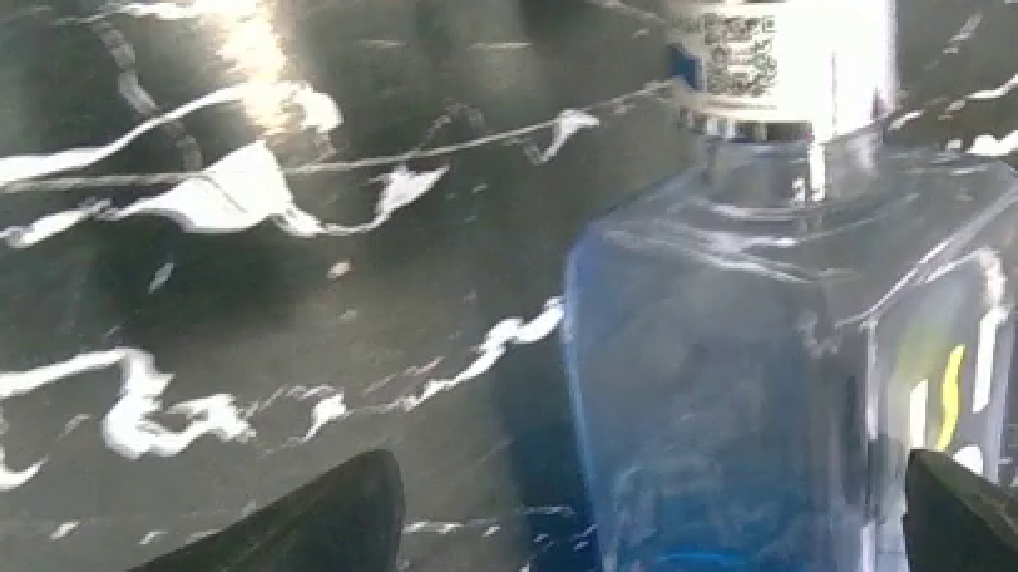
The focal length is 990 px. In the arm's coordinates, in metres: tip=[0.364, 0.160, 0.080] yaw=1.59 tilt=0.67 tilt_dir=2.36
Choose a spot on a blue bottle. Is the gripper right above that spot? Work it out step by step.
Blue bottle: at (793, 314)
Spot straight below the gripper: (590, 419)
Gap right in the picture ≈ 0.016 m
Gap up in the picture ≈ 0.027 m
Picture right, in the arm's axes = (cos(yaw), sin(yaw)) = (cos(1.59), sin(1.59)) = (-0.019, 1.000)
Picture up, in the arm's axes = (-sin(yaw), cos(yaw)) = (-1.000, -0.019)
Move = gap right × picture right + gap up × picture up = 0.016 × (-0.019, 1.000) + 0.027 × (-1.000, -0.019) = (-0.027, 0.015) m
Goal = tip + move = (0.364, 0.160) + (-0.027, 0.015) = (0.337, 0.175) m
Length of the move = √((-0.027)² + 0.015²) = 0.031 m
Lined up (within 0.02 m)? 0.031 ≥ 0.02, so no
